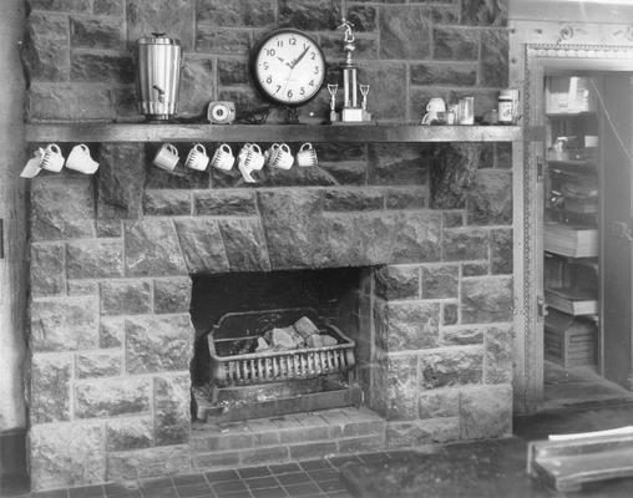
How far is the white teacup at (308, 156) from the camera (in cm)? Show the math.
Edge pixels: (307, 142), (307, 167)
Physical span ≈ 10.7 cm
Span in the image = 167 - 142 = 25 px
Focal length ≈ 930 px
Distance from the camera = focal length · physical span / span in the image = 930 · 10.7 / 25 = 398.0 cm
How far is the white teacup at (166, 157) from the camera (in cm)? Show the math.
Edge pixels: (173, 145), (161, 168)
Physical span ≈ 11.0 cm
Span in the image = √((173 - 161)² + (168 - 145)²) = 26 px
Distance from the camera = focal length · physical span / span in the image = 930 · 11.0 / 26 = 393.5 cm
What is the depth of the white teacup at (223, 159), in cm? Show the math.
Edge pixels: (223, 143), (223, 171)
Physical span ≈ 11.6 cm
Span in the image = 171 - 143 = 28 px
Distance from the camera = focal length · physical span / span in the image = 930 · 11.6 / 28 = 385.3 cm
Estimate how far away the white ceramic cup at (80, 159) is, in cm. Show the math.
Edge pixels: (68, 155), (99, 166)
Physical span ≈ 13.3 cm
Span in the image = √((99 - 68)² + (166 - 155)²) = 33 px
Distance from the camera = focal length · physical span / span in the image = 930 · 13.3 / 33 = 374.8 cm
